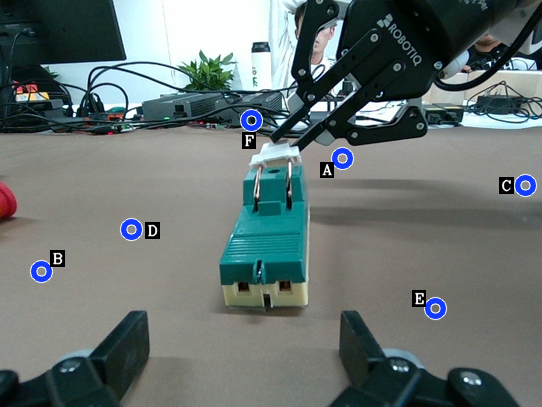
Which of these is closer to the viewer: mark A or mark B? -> mark B
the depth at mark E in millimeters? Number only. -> 170
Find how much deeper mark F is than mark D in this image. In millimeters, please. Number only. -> 406
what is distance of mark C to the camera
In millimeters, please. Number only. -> 332
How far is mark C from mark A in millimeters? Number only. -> 203
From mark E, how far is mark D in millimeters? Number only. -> 226
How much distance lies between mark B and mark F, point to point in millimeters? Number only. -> 522
